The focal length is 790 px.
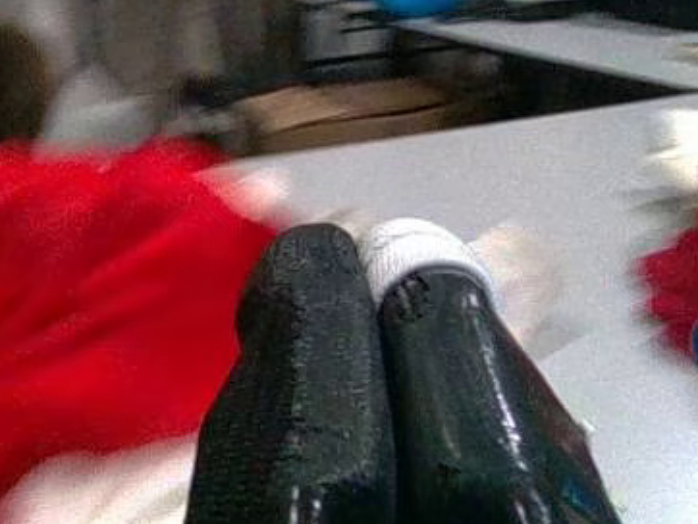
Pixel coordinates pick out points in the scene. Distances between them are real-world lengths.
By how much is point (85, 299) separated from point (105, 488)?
74 millimetres

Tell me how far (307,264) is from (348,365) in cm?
1.9

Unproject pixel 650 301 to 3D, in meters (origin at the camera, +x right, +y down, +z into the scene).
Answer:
(0.182, 0.023, 0.493)

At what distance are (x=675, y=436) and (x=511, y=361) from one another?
1.168 ft

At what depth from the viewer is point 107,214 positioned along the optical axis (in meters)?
0.33

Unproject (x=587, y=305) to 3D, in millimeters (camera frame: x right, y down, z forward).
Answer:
(149, 26, 508)

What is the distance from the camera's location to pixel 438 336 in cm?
7.5

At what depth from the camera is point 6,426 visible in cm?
25.9

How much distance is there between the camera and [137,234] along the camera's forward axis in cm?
33.2

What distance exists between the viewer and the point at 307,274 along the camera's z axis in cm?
8.3

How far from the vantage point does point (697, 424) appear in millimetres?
401

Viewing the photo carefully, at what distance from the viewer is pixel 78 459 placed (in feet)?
0.93

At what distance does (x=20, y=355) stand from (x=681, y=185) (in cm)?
50.4

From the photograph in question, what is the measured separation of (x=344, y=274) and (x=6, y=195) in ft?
0.98

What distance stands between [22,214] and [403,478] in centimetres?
30.1

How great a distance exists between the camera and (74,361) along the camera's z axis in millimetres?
286

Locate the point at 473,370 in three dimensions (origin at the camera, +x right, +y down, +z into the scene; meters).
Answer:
(0.011, 0.009, 0.070)

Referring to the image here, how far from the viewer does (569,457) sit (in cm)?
6.5
